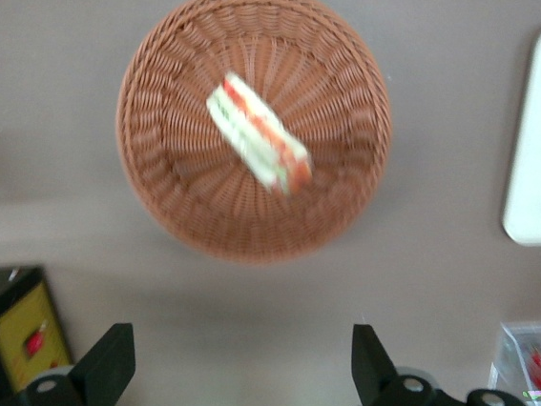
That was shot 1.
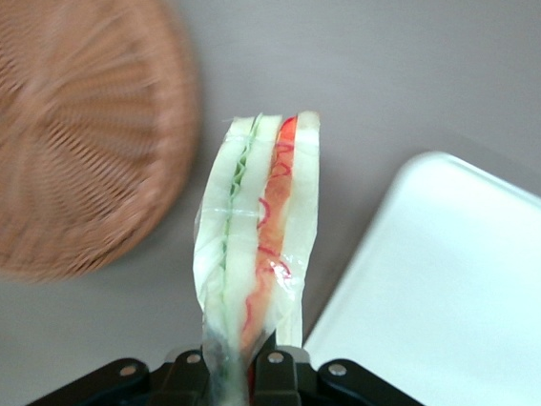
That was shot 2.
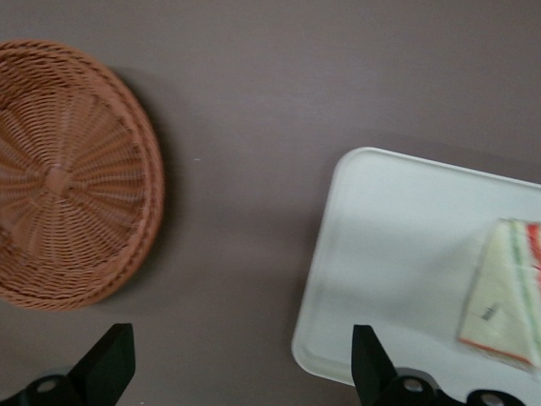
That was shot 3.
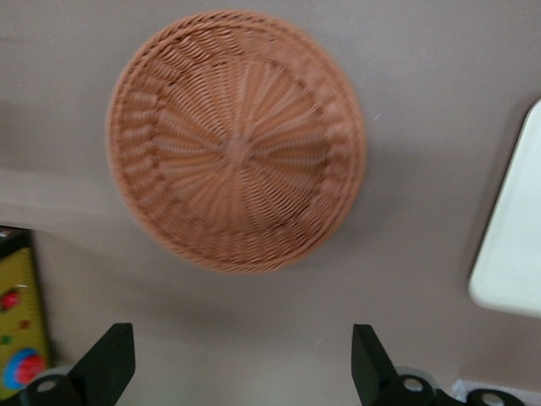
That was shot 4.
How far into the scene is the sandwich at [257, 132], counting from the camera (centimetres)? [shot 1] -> 35.4
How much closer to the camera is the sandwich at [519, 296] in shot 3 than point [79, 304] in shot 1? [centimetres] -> 15.6
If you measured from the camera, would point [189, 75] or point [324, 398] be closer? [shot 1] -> point [189, 75]
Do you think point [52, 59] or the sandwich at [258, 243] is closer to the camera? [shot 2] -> sandwich at [258, 243]
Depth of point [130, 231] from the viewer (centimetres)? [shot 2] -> 30.1
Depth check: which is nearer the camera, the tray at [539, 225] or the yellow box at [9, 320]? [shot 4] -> tray
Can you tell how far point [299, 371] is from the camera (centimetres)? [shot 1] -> 55.9
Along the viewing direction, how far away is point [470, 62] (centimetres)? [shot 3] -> 36.6
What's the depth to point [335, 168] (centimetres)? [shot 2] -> 33.0
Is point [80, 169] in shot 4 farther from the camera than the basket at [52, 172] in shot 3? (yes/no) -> yes
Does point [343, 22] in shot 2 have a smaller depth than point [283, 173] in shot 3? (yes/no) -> yes
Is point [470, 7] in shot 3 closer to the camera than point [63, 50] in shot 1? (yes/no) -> yes
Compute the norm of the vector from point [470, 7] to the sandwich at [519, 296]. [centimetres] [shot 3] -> 29.4
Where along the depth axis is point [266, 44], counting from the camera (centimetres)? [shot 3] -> 39.6
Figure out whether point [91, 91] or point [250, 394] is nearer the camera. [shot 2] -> point [250, 394]
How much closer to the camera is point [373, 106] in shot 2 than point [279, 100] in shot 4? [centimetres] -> 11.4
